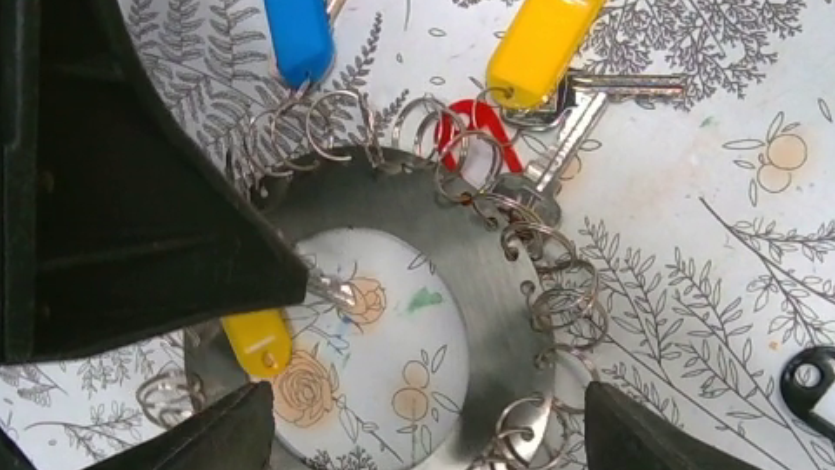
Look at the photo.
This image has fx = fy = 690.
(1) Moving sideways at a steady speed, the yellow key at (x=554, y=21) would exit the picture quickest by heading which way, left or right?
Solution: right
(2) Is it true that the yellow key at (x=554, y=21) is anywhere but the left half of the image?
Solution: yes
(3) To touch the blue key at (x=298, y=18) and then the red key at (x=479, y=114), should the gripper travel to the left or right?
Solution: right
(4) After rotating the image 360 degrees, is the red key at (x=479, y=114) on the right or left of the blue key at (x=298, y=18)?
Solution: right
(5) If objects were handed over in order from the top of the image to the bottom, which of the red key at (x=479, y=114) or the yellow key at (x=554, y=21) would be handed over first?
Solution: the yellow key
